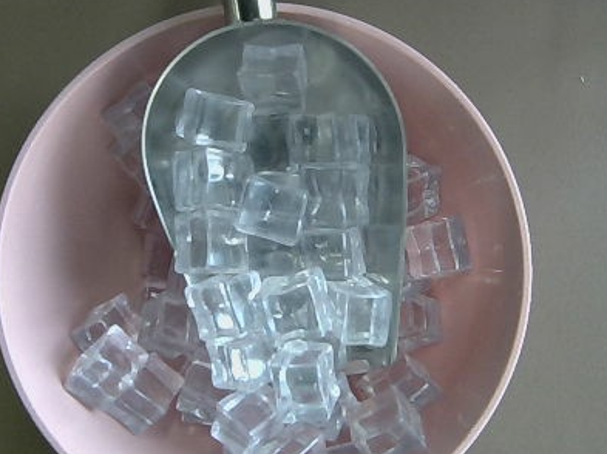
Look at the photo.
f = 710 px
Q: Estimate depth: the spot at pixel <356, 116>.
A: 10.5 inches
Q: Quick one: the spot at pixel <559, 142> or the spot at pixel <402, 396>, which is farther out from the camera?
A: The spot at pixel <559, 142>
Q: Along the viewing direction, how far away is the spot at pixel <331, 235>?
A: 10.8 inches
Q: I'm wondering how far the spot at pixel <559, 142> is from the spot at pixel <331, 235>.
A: 6.3 inches
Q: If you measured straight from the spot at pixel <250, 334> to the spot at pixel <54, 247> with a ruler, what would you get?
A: 3.6 inches
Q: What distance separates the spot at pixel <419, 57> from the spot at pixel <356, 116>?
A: 1.3 inches
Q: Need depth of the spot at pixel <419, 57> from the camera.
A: 10.5 inches
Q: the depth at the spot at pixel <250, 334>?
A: 10.6 inches
